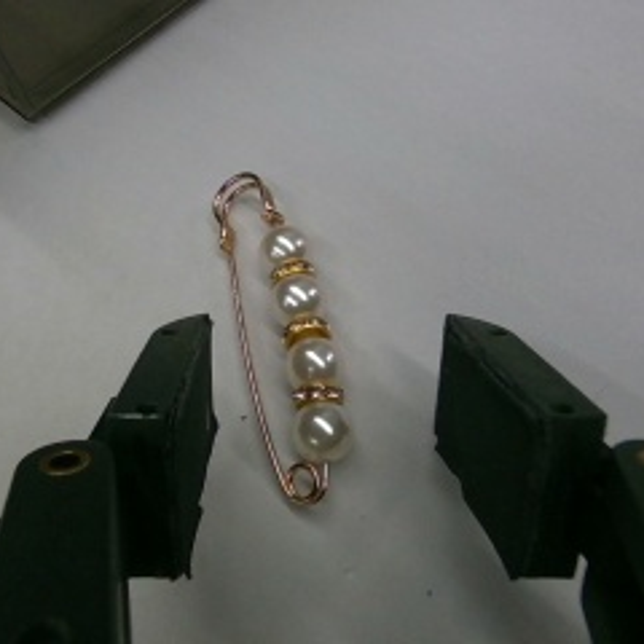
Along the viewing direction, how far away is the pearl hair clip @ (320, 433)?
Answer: 10.8 centimeters.
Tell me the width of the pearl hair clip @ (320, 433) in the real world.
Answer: 2.0 centimeters.
